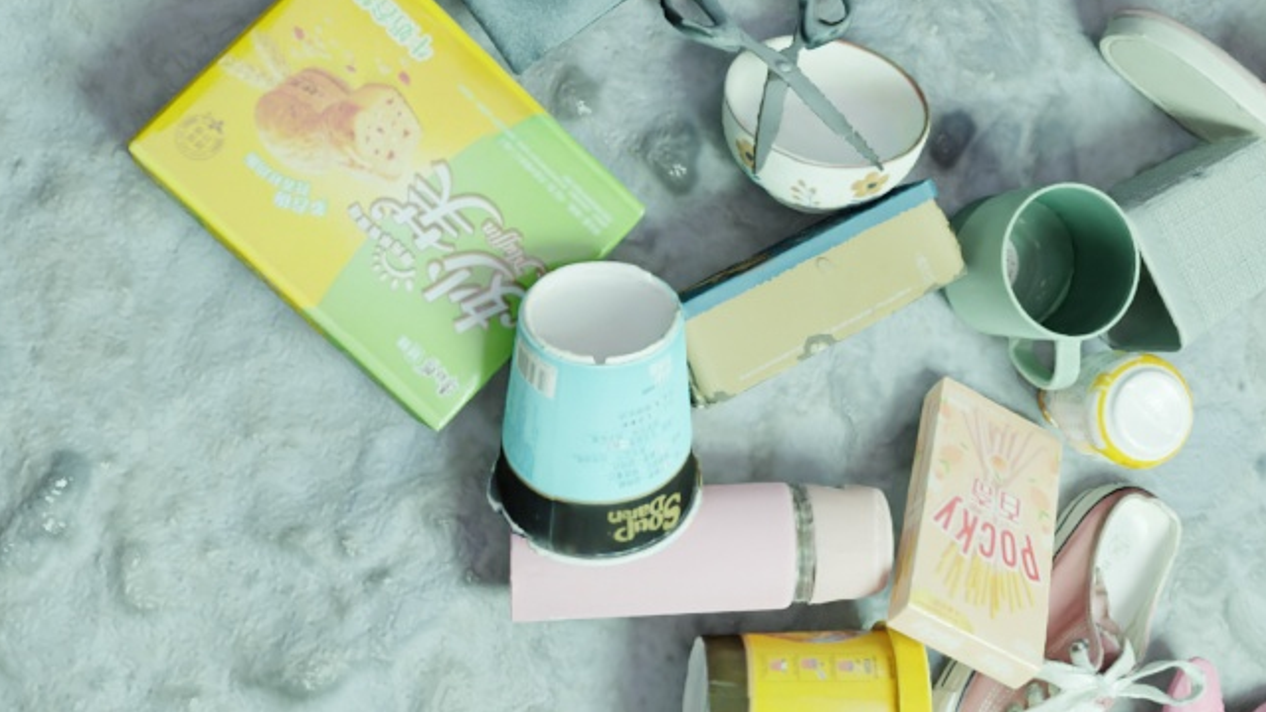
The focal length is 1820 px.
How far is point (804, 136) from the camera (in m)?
0.962
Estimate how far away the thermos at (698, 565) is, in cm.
95.8
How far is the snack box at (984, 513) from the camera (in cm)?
98.9
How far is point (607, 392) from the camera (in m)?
0.843
